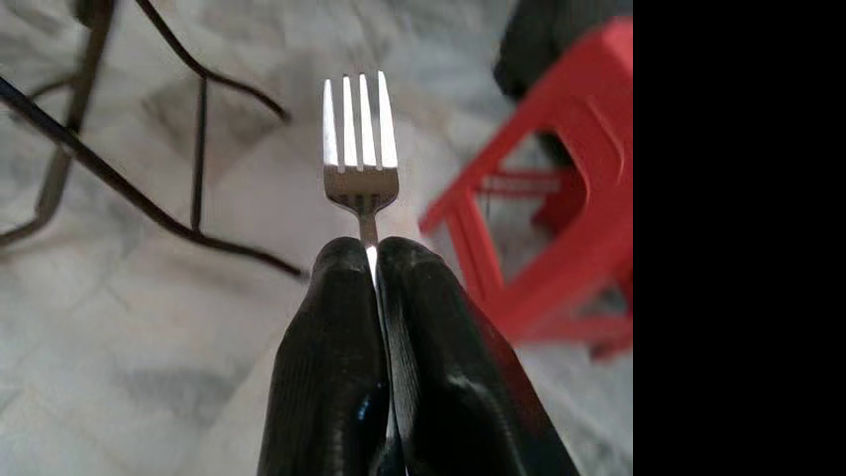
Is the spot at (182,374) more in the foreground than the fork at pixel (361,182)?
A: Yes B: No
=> B
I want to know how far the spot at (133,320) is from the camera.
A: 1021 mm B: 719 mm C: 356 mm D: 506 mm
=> B
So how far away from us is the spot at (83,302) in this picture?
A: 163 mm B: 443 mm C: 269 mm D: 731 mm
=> D
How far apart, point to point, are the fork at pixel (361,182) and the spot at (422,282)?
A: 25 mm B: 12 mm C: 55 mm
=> C
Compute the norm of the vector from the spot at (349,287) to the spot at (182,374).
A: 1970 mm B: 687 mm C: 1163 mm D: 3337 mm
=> B
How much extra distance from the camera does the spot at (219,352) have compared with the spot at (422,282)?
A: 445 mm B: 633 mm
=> B
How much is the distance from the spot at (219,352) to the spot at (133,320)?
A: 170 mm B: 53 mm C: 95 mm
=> A
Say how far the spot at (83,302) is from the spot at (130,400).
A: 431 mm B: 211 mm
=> B
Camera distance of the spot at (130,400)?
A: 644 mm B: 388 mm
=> A
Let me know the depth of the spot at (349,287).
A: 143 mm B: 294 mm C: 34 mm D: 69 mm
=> D
